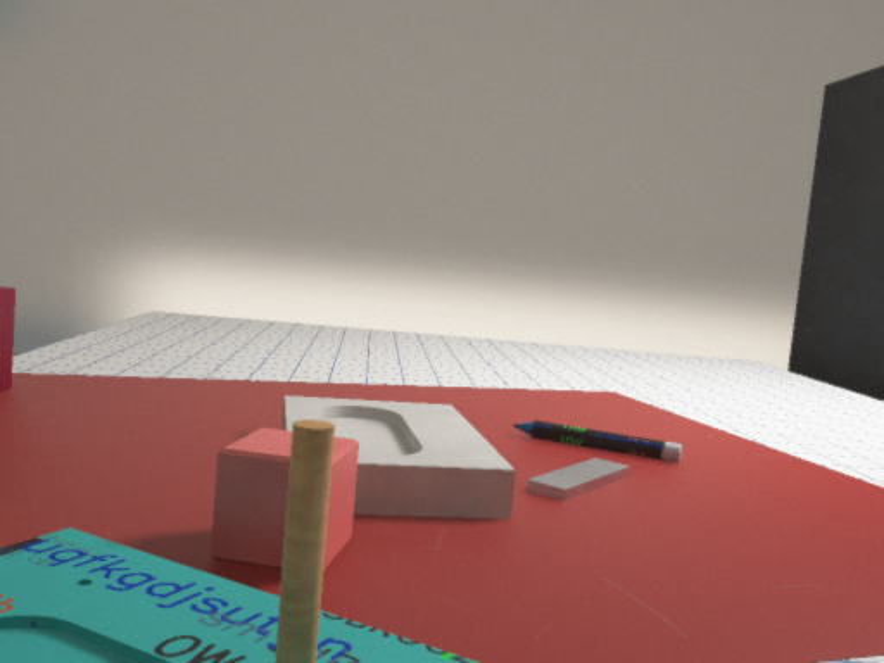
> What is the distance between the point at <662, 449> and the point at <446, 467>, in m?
0.177m
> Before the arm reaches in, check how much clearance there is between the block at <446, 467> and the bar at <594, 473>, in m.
0.018m
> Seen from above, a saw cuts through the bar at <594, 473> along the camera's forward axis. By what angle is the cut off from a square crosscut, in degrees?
54 degrees
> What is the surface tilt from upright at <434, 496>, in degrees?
0 degrees
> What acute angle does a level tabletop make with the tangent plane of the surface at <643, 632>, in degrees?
0 degrees
